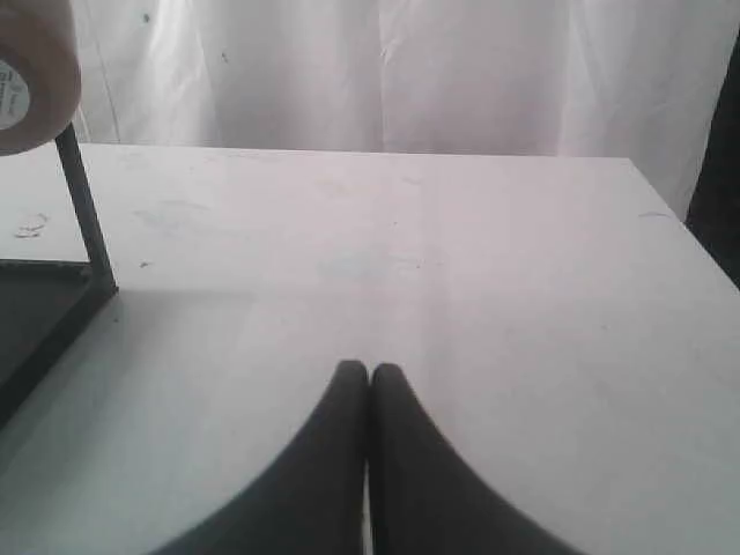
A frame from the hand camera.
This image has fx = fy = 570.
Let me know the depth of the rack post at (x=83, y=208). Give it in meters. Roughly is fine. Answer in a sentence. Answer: In camera coordinates, the rack post at (x=83, y=208) has a depth of 0.42 meters.
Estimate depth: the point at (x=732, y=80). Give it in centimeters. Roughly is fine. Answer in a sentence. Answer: The camera sees the point at (x=732, y=80) at a depth of 72 centimeters.
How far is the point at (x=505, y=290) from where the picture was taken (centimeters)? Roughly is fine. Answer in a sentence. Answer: The distance from the camera to the point at (x=505, y=290) is 45 centimeters.
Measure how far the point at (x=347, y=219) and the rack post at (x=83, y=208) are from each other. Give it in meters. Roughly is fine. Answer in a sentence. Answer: The estimated distance from the rack post at (x=83, y=208) to the point at (x=347, y=219) is 0.24 meters.
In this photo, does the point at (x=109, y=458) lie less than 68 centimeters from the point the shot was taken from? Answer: Yes
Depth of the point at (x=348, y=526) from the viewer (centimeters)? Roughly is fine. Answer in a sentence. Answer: In camera coordinates, the point at (x=348, y=526) has a depth of 6 centimeters.
